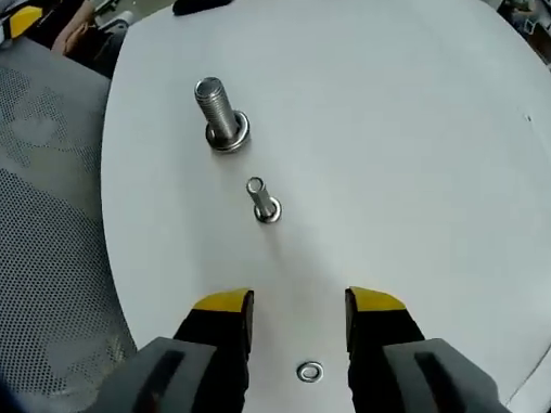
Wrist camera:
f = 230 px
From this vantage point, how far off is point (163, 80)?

21.9 centimetres.

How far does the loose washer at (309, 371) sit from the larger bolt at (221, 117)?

19.7 centimetres.

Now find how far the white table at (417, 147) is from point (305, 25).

21.2 centimetres.

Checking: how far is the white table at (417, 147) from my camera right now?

17.5 centimetres.

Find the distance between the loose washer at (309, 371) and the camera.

13.9 centimetres.

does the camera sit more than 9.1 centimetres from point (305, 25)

Yes.

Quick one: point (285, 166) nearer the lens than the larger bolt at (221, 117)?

No.

